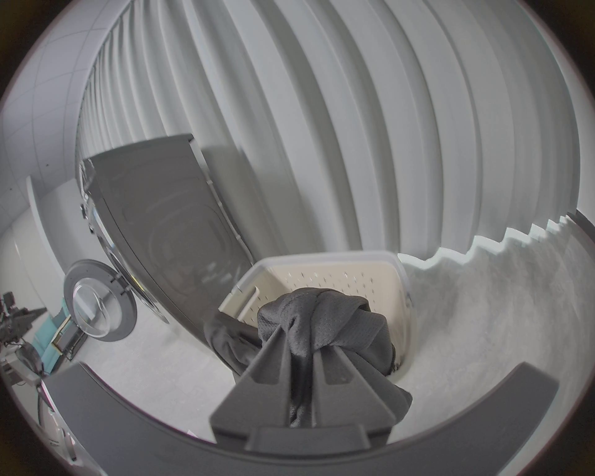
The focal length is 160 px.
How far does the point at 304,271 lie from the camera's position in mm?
433

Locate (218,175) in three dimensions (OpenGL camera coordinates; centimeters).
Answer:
(-35.4, 28.0, -64.8)

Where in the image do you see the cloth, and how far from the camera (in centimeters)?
(322, 322), 7.7 centimeters

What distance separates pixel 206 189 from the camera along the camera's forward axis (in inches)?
21.49

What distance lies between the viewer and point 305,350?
0.215ft

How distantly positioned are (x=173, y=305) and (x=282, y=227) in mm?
517

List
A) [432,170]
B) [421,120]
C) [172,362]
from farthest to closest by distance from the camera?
1. [172,362]
2. [432,170]
3. [421,120]

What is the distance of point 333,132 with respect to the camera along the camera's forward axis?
52.5 cm

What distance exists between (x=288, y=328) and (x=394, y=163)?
0.657 m

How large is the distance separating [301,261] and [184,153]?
1.824ft

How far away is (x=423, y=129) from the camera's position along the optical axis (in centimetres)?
38.2

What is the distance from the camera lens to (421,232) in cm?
57.0

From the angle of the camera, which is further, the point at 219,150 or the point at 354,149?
the point at 219,150

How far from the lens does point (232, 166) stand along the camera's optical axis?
0.666m

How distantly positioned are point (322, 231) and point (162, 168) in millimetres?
678

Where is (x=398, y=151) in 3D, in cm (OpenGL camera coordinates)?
(36.4, 31.5, -48.1)

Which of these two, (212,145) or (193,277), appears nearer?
(193,277)

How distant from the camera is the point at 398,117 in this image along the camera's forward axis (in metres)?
0.412
